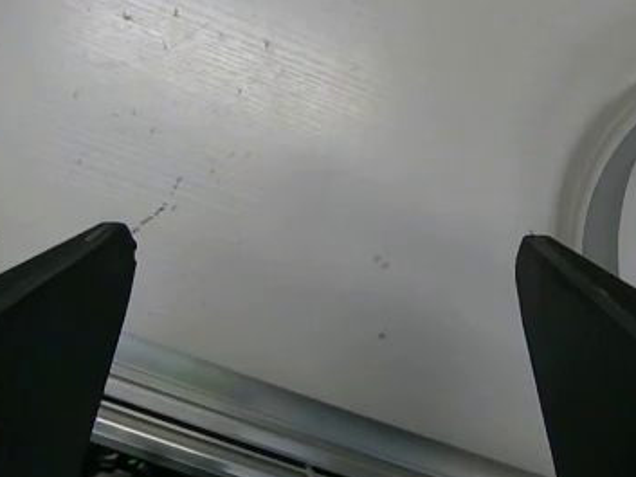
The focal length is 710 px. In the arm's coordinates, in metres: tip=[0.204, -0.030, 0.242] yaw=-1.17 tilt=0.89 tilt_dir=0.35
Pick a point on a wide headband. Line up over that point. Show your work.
Wide headband: at (620, 159)
Spot straight below the gripper: (309, 195)
Error right in the image: about 0.172 m
Error up in the image: about 0.023 m
Image right, in the arm's axes = (cos(yaw), sin(yaw)) = (cos(-1.17), sin(-1.17)) = (0.390, -0.921)
Image up, in the arm's axes = (-sin(yaw), cos(yaw)) = (0.921, 0.390)
Move = error right * image right + error up * image up = 0.172 * (0.390, -0.921) + 0.023 * (0.921, 0.390) = (0.088, -0.149) m
Target = tip + move = (0.204, -0.030) + (0.088, -0.149) = (0.292, -0.179) m
Length of the move = sqrt(0.088^2 + (-0.149)^2) = 0.173 m
Lined up before moving (within 0.02 m)? 0.173 >= 0.02, so no
